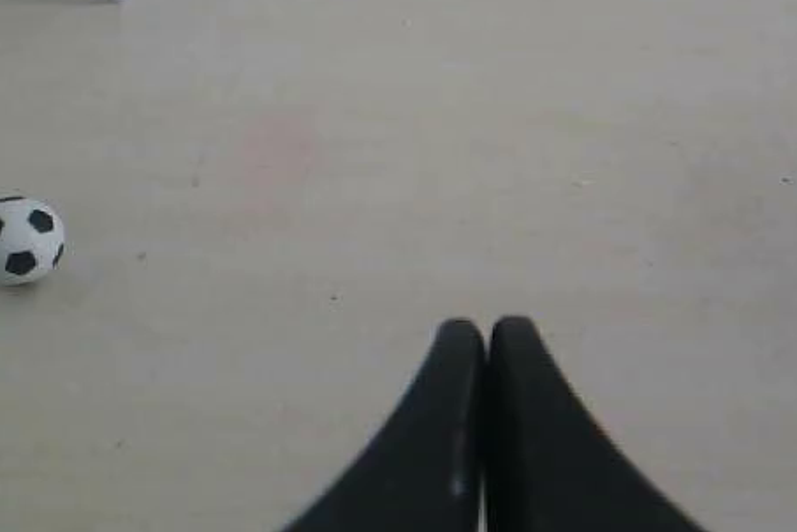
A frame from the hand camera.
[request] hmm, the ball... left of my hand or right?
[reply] Left.
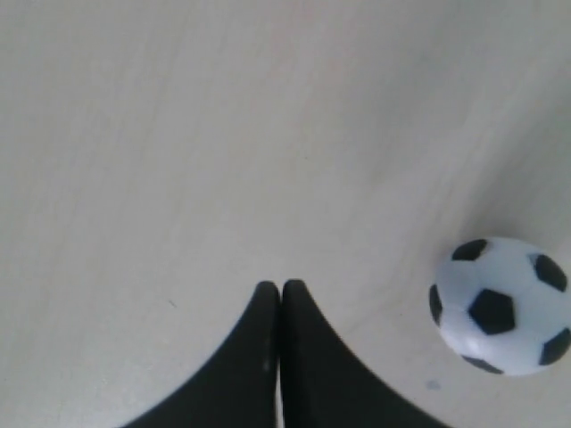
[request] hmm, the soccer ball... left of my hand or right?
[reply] Right.
